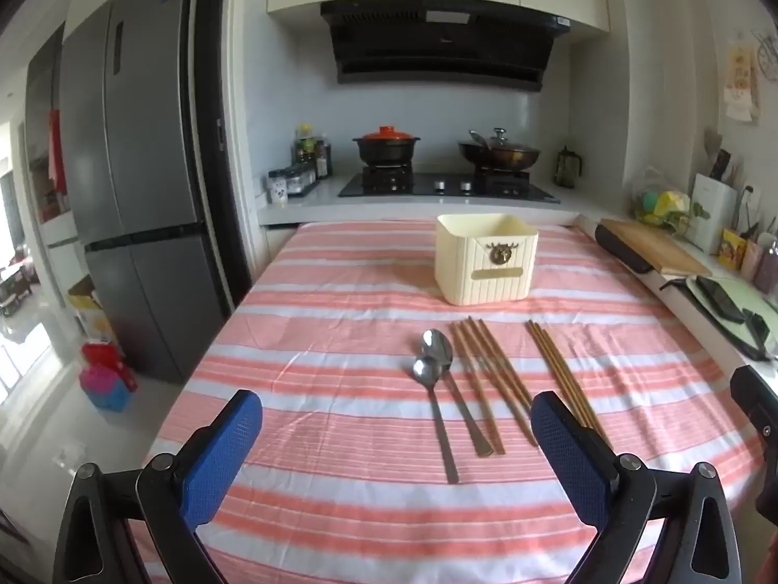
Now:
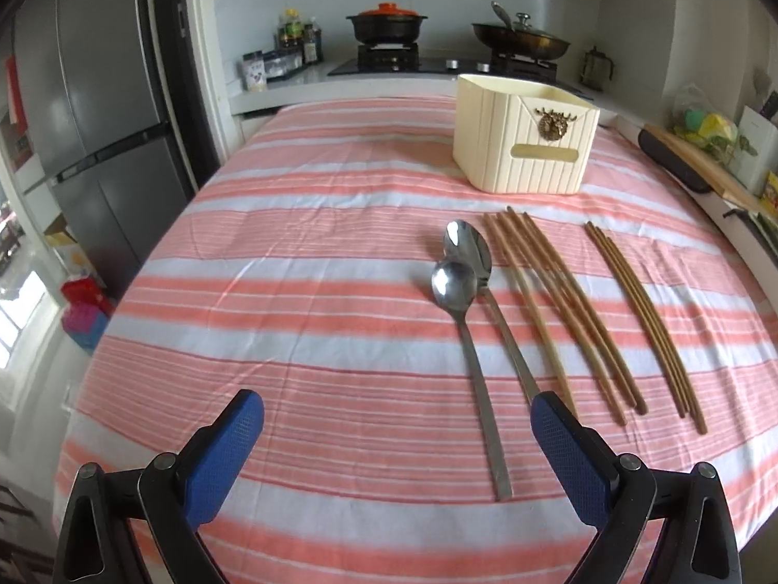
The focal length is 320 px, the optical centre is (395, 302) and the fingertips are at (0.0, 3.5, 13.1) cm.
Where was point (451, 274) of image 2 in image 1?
[425, 363]
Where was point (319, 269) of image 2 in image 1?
[344, 360]
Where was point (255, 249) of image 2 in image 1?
[299, 345]
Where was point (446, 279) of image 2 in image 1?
[422, 366]
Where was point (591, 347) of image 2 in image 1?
[515, 402]
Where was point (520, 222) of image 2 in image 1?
[476, 326]
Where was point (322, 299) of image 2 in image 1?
[347, 378]
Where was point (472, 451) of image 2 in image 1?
[436, 457]
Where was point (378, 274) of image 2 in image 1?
[381, 364]
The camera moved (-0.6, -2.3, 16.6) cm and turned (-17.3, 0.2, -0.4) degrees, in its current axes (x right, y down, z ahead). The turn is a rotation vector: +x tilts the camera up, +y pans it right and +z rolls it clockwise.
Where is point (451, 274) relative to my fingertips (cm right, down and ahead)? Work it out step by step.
In image 1: (425, 363)
Lens distortion: small
Corrected for the turn = (425, 363) rotated by (17.3, -0.2, 0.4) degrees = (423, 266)
Disparity in x = 423 - 451 = -28 px
Pixels from centre = 423 - 395 = 28 px
Depth = (focal length * move right - pixels from centre * move ahead) / disparity = (320 * (-0.6) - 28 * 16.6) / (-28) = (-192 - 464.8) / (-28) = -656.8 / (-28) = 23.5 cm
Right of the camera = (x - centre x) * depth / focal length = (451 - 395) * 23.5 / 320 = 4.1 cm
Down from the camera = (y - centre y) * depth / focal length = (274 - 302) * 23.5 / 320 = -2.1 cm
Offset = (right, down, depth) - fingertips = (4.1, -2.1, 23.5) - (0.0, 3.5, 13.1) = (4.1, -5.6, 10.4) cm
Between the fingers? no
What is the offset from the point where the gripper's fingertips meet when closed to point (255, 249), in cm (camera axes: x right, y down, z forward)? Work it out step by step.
In image 1: (299, 345)
Lens distortion: too large to triangulate
Depth: about 29.0 cm
Right of the camera: about -13.7 cm
Down from the camera: about -5.2 cm
Offset = (right, down, depth) - fingertips = (-13.7, -5.2, 29.0) - (0.0, 3.5, 13.1) = (-13.7, -8.7, 15.9) cm
Between the fingers? no
